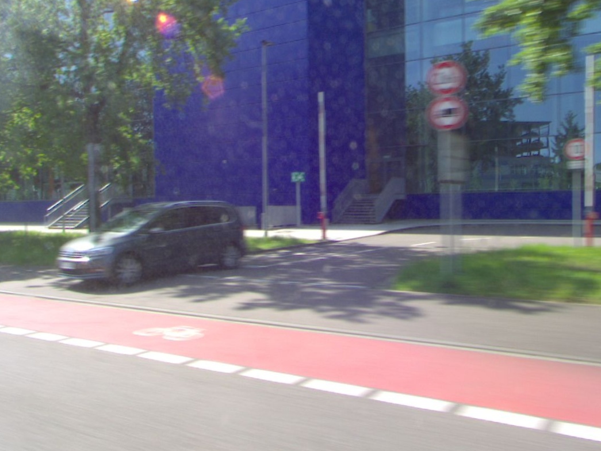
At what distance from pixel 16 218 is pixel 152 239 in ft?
135

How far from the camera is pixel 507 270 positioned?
11.0 metres

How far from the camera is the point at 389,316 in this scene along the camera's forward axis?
8180mm

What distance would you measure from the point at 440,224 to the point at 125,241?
924 inches

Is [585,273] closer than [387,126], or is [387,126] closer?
[585,273]

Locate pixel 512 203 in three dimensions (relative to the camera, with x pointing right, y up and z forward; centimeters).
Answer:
(1227, 123, 3246)

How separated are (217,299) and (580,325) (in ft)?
18.9

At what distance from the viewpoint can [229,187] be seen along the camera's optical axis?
115ft

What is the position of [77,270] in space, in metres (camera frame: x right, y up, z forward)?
(-4.56, -0.87, 11.66)

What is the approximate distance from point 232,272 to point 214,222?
1224mm

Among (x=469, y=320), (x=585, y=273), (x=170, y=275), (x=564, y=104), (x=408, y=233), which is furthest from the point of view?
(x=564, y=104)

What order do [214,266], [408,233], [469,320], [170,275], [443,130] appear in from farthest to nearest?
[408,233]
[214,266]
[170,275]
[443,130]
[469,320]

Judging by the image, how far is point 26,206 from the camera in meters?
46.8

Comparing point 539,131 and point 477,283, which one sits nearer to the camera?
point 477,283

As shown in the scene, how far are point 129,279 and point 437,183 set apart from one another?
4593cm

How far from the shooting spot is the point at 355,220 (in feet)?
110

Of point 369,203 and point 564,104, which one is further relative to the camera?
point 369,203

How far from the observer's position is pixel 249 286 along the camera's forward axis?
428 inches

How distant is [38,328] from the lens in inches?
307

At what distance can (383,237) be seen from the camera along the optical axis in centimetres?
2518

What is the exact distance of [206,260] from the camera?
13.1 meters

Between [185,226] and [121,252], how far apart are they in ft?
5.73

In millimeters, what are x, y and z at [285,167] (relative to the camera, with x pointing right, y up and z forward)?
(-835, 3205, 32555)
